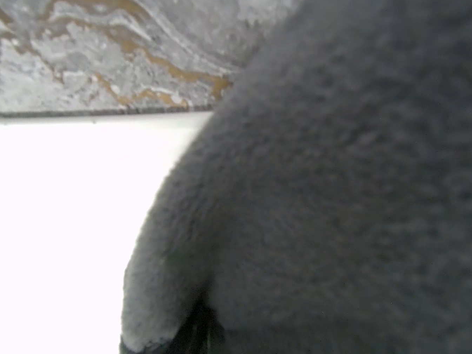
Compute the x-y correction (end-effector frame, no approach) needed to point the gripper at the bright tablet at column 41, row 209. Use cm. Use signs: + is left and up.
[9.0, 3.6]
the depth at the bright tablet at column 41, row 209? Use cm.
9.5
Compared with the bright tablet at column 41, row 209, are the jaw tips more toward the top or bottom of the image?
bottom
